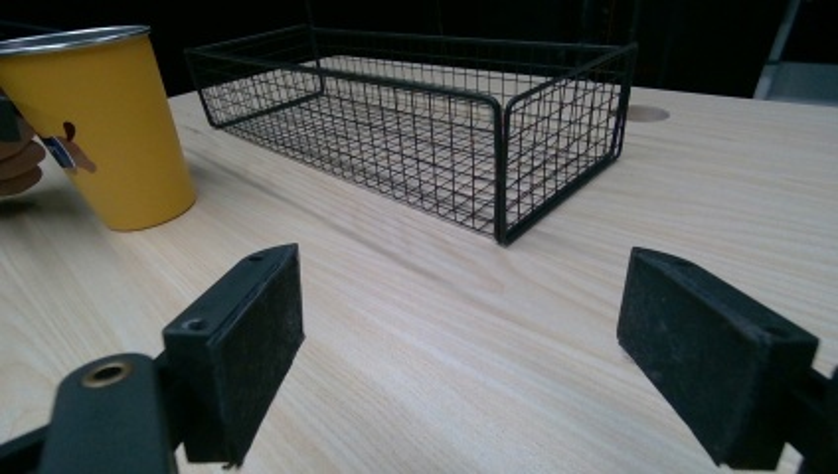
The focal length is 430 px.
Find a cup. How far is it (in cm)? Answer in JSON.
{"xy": [80, 76], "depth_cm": 22.7}
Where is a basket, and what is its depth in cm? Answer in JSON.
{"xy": [501, 139], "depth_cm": 19.6}
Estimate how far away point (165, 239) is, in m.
0.267
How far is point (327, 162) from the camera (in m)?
0.346
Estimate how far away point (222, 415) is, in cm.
5.8
